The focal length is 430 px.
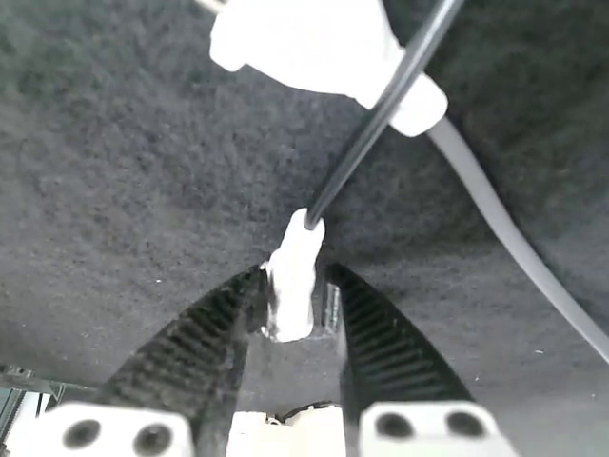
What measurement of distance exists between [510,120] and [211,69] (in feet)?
0.193

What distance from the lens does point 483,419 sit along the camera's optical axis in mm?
77

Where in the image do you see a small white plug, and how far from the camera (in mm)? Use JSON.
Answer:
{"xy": [290, 262], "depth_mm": 115}

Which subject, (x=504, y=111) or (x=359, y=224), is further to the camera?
(x=359, y=224)

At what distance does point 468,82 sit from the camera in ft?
0.261

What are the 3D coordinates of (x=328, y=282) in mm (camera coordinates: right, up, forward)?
(8, -17, 121)

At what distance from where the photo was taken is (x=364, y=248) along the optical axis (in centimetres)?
12.4

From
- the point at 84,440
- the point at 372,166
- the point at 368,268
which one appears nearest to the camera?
the point at 84,440

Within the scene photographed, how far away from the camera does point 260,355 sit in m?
0.196

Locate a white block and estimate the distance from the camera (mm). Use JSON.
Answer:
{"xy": [304, 43], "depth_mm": 69}

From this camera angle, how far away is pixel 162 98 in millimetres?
88

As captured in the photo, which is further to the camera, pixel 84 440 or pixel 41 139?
pixel 41 139

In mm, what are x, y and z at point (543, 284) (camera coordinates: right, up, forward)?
(70, -18, 123)

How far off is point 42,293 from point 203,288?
0.065 metres

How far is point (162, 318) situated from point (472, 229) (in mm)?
123

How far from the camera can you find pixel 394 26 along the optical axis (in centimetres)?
7.1

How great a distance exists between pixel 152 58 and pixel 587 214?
104mm

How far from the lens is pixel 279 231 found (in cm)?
12.0

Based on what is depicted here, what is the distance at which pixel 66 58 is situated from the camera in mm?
83

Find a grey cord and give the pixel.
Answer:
(523, 241)
